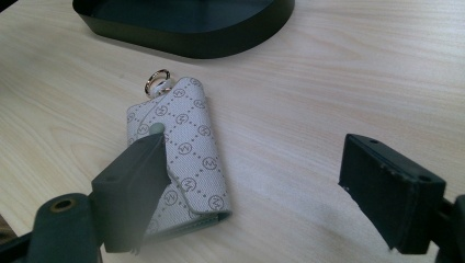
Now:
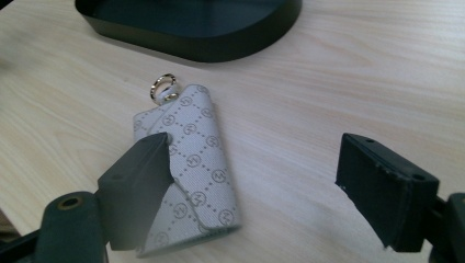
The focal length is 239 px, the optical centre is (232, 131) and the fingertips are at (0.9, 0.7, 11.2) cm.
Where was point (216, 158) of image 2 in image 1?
[207, 146]
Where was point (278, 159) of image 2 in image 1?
[269, 149]
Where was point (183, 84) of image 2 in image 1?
[177, 79]
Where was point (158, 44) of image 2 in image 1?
[153, 41]
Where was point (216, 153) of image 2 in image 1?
[207, 142]
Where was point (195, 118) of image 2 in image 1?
[188, 109]
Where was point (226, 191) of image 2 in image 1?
[217, 177]
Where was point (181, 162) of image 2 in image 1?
[172, 150]
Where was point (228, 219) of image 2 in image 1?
[218, 205]
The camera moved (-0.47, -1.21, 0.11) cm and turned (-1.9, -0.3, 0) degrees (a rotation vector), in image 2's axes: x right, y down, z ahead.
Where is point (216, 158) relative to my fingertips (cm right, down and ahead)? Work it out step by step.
Same point in image 1: (207, 146)
Lens distortion: small
Without the rotation = (207, 146) rotated by (1.9, 0.3, 0) degrees = (208, 138)
Disparity in y = 138 − 158 = -20 px
Pixels from centre = 138 − 131 = 7 px
Depth = (focal length × move down − pixels from centre × move ahead) / disparity = (239 × (-1.21) − 7 × 0.11) / (-20) = (-289.19 − 0.77) / (-20) = -289.96 / (-20) = 14.5 cm
Right of the camera = (x − centre x) × depth / focal length = (216 − 232) × 14.5 / 239 = -1.0 cm
Down from the camera = (y − centre y) × depth / focal length = (158 − 131) × 14.5 / 239 = 1.6 cm
From the fingertips = (right, down, depth) − fingertips = (-1.0, 1.6, 14.5) − (0.9, 0.7, 11.2) = (-1.9, 0.9, 3.3) cm
Between the fingers? no
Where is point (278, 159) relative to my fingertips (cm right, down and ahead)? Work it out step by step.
Same point in image 1: (269, 149)
Lens distortion: small
Without the rotation = (269, 149) rotated by (1.9, 0.3, 0) degrees = (270, 141)
Disparity in y = 141 − 159 = -18 px
Pixels from centre = 141 − 131 = 10 px
Depth = (focal length × move down − pixels from centre × move ahead) / disparity = (239 × (-1.21) − 10 × 0.11) / (-18) = (-289.19 − 1.1) / (-18) = -290.29 / (-18) = 16.1 cm
Right of the camera = (x − centre x) × depth / focal length = (278 − 232) × 16.1 / 239 = 3.1 cm
Down from the camera = (y − centre y) × depth / focal length = (159 − 131) × 16.1 / 239 = 1.9 cm
From the fingertips = (right, down, depth) − fingertips = (3.1, 1.9, 16.1) − (0.9, 0.7, 11.2) = (2.2, 1.2, 4.9) cm
Between the fingers? no
